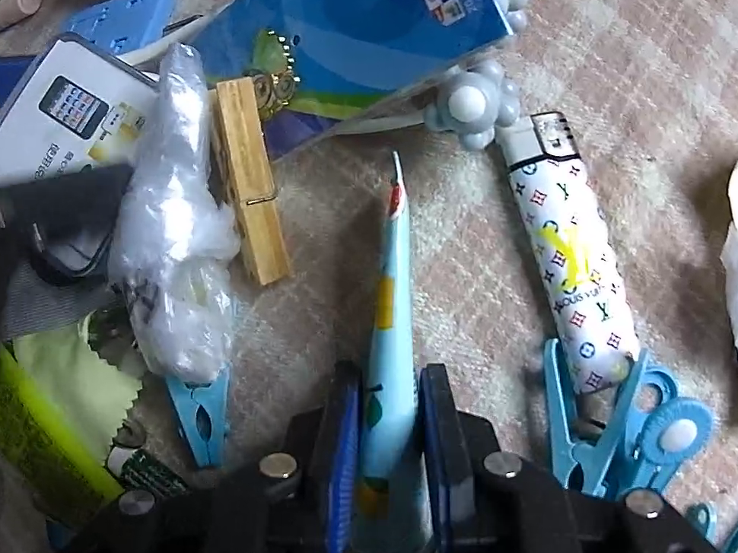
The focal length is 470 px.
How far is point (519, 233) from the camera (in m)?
0.133
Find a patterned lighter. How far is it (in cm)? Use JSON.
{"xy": [572, 249], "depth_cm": 12.1}
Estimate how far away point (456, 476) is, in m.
0.075
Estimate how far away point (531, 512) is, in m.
0.062
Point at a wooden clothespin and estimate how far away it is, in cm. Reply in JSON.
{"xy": [249, 181], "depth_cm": 11.9}
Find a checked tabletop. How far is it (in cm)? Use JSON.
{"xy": [656, 67], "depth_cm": 13.2}
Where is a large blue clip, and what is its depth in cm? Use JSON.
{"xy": [625, 424], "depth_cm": 10.5}
